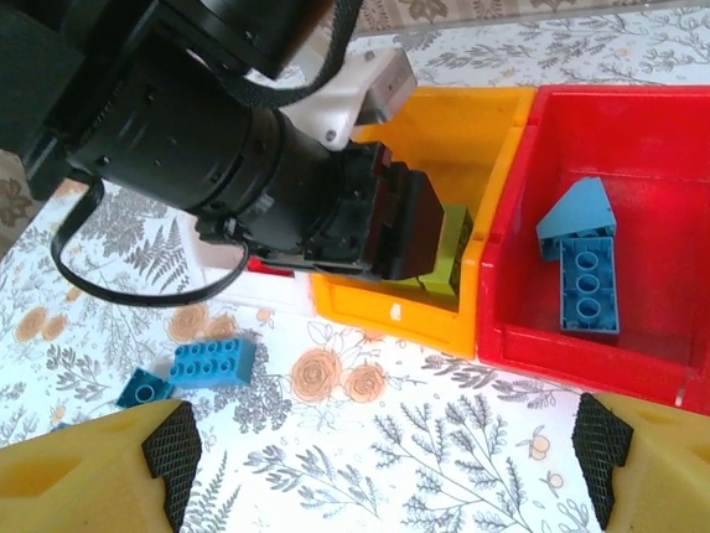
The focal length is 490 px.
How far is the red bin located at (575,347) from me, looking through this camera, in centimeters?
Approximately 25.7 cm.
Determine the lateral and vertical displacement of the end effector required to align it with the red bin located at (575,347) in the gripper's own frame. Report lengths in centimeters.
Move the gripper 10.4 cm right and 9.1 cm down.
